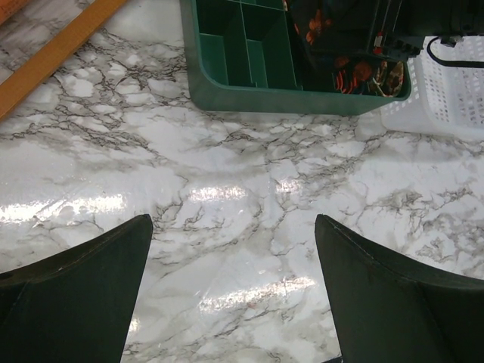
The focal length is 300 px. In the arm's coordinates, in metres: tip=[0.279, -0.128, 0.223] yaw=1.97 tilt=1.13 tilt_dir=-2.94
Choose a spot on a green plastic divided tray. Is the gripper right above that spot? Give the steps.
Green plastic divided tray: pixel (246, 58)
Spot straight below the gripper: (168, 237)
Error right in the picture ≈ 0.065 m
Error up in the picture ≈ 0.201 m
Picture right, in the arm's axes = (cos(yaw), sin(yaw)) = (cos(1.97), sin(1.97)) = (-0.389, 0.921)
Picture up, in the arm's axes = (-sin(yaw), cos(yaw)) = (-0.921, -0.389)
Move = error right * picture right + error up * picture up = 0.065 * (-0.389, 0.921) + 0.201 * (-0.921, -0.389) = (-0.210, -0.018) m
New position = tip + move = (0.279, -0.128) + (-0.210, -0.018) = (0.069, -0.146) m
Length of the move = sqrt((-0.210)^2 + (-0.018)^2) = 0.211 m
Lined up (within 0.02 m)? 0.211 >= 0.02, so no
